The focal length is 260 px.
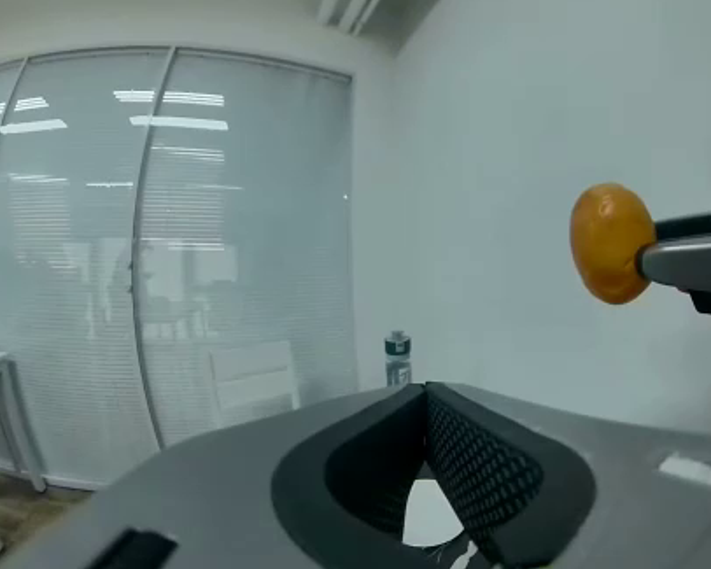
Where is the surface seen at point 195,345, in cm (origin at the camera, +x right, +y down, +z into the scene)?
(-77.6, 30.2, 125.6)

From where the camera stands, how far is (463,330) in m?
0.97

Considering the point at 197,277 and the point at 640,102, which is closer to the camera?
the point at 640,102

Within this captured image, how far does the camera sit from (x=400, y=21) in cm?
139.2

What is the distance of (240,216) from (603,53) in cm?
154.5

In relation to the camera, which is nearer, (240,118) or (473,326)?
(473,326)

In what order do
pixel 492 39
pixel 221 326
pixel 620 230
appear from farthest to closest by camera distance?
pixel 221 326
pixel 492 39
pixel 620 230

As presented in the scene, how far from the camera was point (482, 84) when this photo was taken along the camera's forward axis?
75.4cm

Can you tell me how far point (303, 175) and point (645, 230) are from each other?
1.46 meters

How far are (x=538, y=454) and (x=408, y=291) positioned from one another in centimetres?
133.9

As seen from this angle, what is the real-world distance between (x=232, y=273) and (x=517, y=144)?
52.45 inches

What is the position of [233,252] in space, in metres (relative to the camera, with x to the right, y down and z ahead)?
(-0.595, -0.141, 1.292)

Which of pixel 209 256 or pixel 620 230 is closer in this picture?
pixel 620 230

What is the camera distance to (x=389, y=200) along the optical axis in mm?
1467

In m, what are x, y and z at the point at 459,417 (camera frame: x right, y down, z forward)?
(0.031, 0.044, 0.077)

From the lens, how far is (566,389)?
0.56 m

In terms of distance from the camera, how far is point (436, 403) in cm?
9.2

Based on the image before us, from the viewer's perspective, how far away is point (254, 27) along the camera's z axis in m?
1.16

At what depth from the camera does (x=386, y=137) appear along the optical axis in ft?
4.73

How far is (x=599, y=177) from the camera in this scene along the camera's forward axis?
1.400ft

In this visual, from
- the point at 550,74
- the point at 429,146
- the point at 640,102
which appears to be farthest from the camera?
the point at 429,146

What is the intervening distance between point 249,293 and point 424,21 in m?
1.81

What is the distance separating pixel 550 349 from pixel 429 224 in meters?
0.75
